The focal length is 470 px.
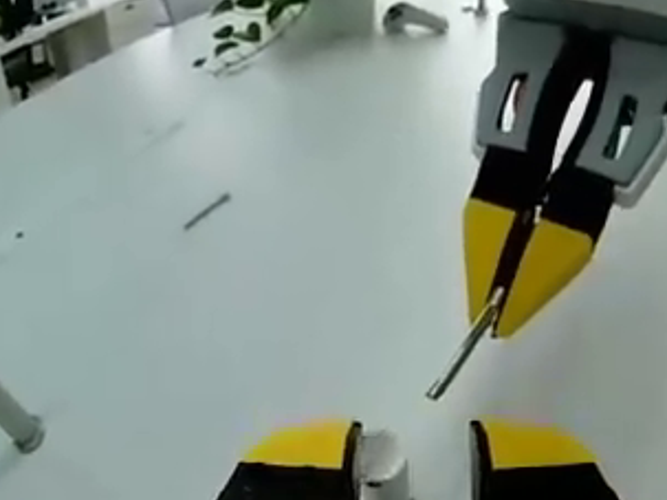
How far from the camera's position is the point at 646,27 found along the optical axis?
0.411 ft

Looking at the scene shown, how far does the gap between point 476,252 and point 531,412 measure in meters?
0.107

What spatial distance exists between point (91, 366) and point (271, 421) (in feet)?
0.437

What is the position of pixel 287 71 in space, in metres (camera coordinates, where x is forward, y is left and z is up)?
(0.666, 0.075, 0.266)

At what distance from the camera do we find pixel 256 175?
0.431 meters

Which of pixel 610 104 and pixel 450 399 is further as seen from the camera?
pixel 450 399

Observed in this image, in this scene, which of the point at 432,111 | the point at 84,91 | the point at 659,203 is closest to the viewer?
the point at 659,203

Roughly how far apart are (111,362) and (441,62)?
1.922 feet

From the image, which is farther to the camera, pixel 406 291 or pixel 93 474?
pixel 406 291

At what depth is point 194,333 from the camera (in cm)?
28.7

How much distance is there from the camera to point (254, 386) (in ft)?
0.825

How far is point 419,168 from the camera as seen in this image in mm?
406

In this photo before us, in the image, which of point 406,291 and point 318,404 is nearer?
point 318,404

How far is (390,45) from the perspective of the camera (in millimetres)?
730

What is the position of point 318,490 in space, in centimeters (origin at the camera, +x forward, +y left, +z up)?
(8.2, 0.4, -4.6)

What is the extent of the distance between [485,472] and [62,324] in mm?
319

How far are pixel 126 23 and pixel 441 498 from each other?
3342 mm

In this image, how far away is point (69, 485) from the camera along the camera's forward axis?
8.10 inches

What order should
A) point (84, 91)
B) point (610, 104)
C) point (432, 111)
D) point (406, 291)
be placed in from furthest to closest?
1. point (84, 91)
2. point (432, 111)
3. point (406, 291)
4. point (610, 104)

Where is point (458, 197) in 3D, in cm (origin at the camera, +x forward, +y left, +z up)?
(36.6, -10.1, 4.3)

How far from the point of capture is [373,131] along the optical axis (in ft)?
1.564

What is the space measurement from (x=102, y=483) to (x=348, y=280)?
0.201m

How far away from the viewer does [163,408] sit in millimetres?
244
